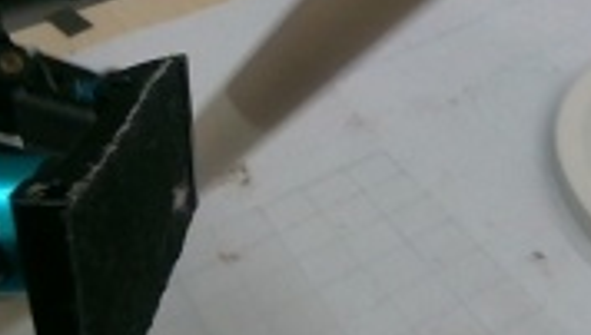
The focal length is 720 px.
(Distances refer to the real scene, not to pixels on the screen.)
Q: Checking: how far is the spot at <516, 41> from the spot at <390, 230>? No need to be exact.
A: Somewhere around 17 cm.
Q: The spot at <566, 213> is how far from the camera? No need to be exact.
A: Maybe 33 cm.
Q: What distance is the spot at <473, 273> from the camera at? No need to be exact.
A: Maybe 31 cm.
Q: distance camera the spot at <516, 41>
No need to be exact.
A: Roughly 43 cm from the viewpoint.
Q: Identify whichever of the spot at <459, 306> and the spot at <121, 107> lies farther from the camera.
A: The spot at <459, 306> is deeper.
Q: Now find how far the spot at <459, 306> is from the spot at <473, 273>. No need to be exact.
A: Close to 2 cm.
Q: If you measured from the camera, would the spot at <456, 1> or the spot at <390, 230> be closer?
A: The spot at <390, 230> sits closer.
